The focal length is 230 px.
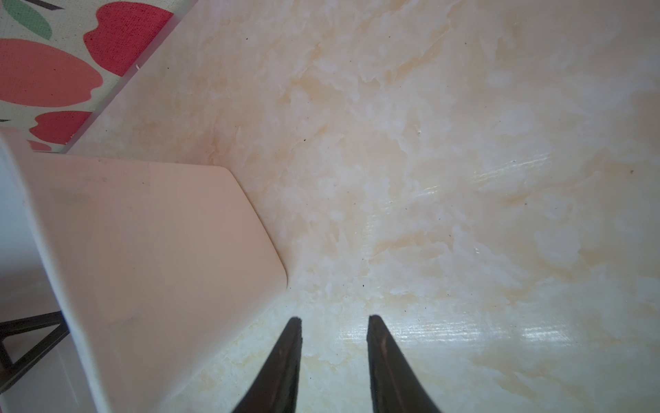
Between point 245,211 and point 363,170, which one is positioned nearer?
point 363,170

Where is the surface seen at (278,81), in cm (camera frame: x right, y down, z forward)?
(-5.9, -12.7, 26.3)

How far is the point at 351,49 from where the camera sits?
223 mm

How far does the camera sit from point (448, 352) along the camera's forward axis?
21.3cm

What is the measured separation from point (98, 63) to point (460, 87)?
1.862ft

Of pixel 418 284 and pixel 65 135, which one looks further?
pixel 65 135

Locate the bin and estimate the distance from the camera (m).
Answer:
[161,250], 0.183 m

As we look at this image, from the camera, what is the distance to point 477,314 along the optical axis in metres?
0.20

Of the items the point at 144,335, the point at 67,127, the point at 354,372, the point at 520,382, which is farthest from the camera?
the point at 67,127

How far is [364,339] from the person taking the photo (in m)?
0.25

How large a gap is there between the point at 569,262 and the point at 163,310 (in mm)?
294

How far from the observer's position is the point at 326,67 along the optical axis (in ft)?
0.78

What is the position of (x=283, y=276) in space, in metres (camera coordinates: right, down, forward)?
(-0.056, 0.085, 0.278)

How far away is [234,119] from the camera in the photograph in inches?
11.77

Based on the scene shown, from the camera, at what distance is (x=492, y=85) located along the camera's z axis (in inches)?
7.02

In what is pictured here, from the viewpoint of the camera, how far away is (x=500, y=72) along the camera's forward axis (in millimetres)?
175

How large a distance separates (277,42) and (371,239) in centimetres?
22.6

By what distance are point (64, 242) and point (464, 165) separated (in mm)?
284
